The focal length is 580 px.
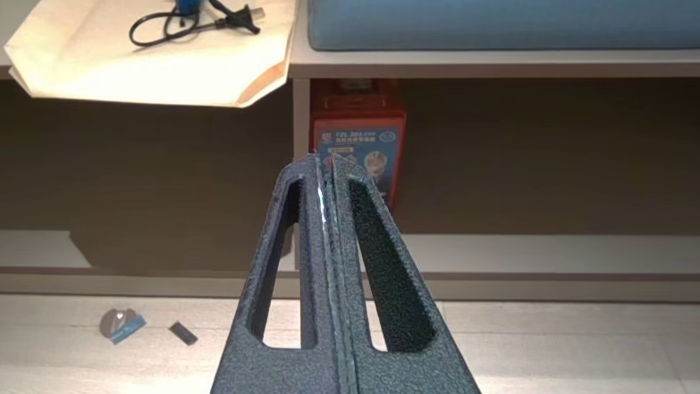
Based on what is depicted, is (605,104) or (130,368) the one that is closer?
(130,368)

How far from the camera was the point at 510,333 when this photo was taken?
89.4 centimetres

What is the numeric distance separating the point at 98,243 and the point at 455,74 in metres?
0.582

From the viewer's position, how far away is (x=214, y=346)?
0.828 m

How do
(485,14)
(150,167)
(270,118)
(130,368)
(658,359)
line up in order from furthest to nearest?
(270,118), (150,167), (658,359), (130,368), (485,14)

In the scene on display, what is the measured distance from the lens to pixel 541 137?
3.570 ft

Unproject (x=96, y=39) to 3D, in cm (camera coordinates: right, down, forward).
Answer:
(-27.8, -17.3, 60.9)

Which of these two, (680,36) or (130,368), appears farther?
(130,368)

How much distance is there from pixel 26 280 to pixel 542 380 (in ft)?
2.525

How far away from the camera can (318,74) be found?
0.622 meters

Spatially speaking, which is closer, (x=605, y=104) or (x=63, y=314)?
(x=63, y=314)

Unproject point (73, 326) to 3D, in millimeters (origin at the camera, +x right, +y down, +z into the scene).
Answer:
(-418, 196, 835)

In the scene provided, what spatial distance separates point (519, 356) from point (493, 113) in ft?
1.512

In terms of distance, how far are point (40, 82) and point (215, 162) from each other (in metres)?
0.456

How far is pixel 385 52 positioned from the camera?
2.067 feet

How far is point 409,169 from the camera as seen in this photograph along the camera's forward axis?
101.0cm

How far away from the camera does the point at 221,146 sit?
101.4 cm

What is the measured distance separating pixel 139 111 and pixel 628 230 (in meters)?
0.852

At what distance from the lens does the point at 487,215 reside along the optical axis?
0.953 m

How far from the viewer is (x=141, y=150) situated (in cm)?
99.6

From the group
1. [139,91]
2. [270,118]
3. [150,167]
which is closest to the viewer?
[139,91]

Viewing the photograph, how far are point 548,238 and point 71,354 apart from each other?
2.406ft

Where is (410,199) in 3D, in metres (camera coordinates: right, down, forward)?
(0.095, 0.003, 0.966)
